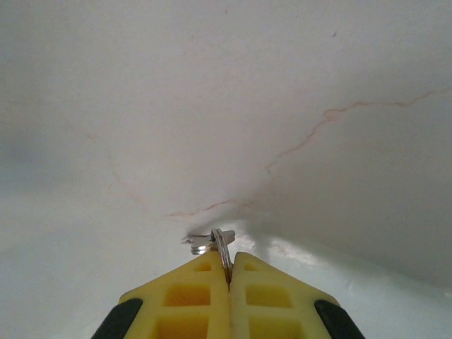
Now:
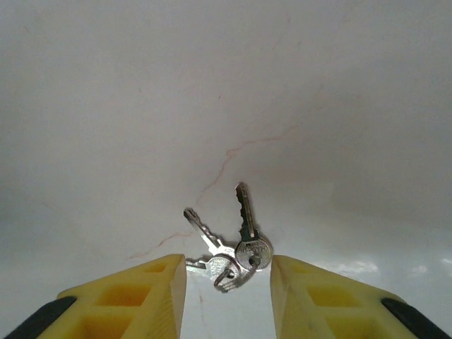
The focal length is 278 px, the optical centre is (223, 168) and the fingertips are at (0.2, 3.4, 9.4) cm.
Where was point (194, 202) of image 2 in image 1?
[263, 169]
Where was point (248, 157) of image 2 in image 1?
[352, 124]
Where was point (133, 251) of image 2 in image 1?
[177, 209]
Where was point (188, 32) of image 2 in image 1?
out of view
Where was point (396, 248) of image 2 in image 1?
out of view
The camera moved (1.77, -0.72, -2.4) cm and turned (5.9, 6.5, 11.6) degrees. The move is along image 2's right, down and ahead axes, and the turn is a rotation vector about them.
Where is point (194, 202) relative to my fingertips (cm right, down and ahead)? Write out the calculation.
Match in image 1: (263, 169)
Lens distortion: small
Corrected for the turn = (263, 169) rotated by (-5.9, -6.5, -11.6) degrees = (234, 193)
Parallax in x = 234 − 194 = 40 px
Pixels from centre = 234 − 223 = 11 px
Depth = (focal length × move right − pixels from centre × move ahead) / parallax = (278 × 1.77 − 11 × (-2.4)) / 40 = (492.06 − (-26.4)) / 40 = 518.46 / 40 = 13.0 cm
Right of the camera = (x − centre x) × depth / focal length = (194 − 223) × 13.0 / 278 = -1.4 cm
Down from the camera = (y − centre y) × depth / focal length = (202 − 168) × 13.0 / 278 = 1.6 cm
Offset = (right, down, depth) − fingertips = (-1.4, 1.6, 13.0) − (0.2, 3.4, 9.4) = (-1.6, -1.8, 3.6) cm
If I closed now, would that point be between the fingertips? no
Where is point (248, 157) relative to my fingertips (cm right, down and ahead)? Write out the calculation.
Match in image 1: (352, 124)
Lens distortion: small
Corrected for the turn = (352, 124) rotated by (-5.9, -6.5, -11.6) degrees = (306, 134)
Parallax in x = 306 − 248 = 58 px
Pixels from centre = 306 − 223 = 83 px
Depth = (focal length × move right − pixels from centre × move ahead) / parallax = (278 × 1.77 − 83 × (-2.4)) / 58 = (492.06 − (-199.2)) / 58 = 691.26 / 58 = 11.9 cm
Right of the camera = (x − centre x) × depth / focal length = (248 − 223) × 11.9 / 278 = 1.1 cm
Down from the camera = (y − centre y) × depth / focal length = (157 − 168) × 11.9 / 278 = -0.5 cm
Offset = (right, down, depth) − fingertips = (1.1, -0.5, 11.9) − (0.2, 3.4, 9.4) = (0.9, -3.9, 2.5) cm
If I closed now, would that point be between the fingertips? no
